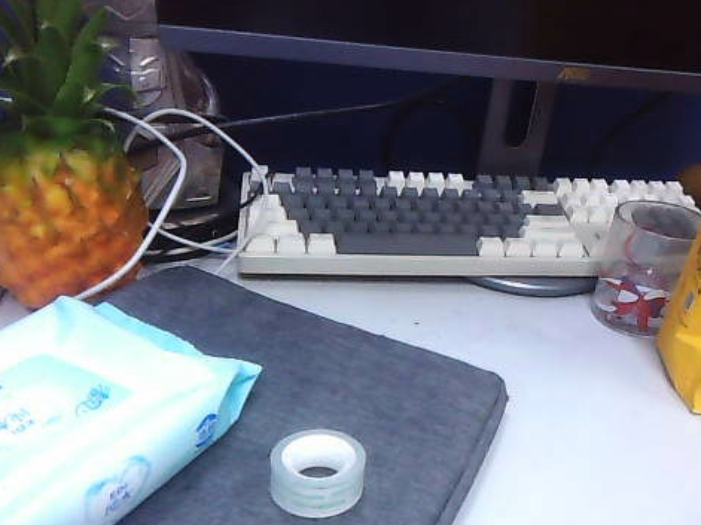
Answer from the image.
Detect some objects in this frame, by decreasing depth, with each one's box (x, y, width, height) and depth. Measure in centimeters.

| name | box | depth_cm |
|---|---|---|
| white and gray keyboard | [238, 168, 457, 109] | 57.1 |
| clear tape roll | [271, 430, 95, 88] | 33.8 |

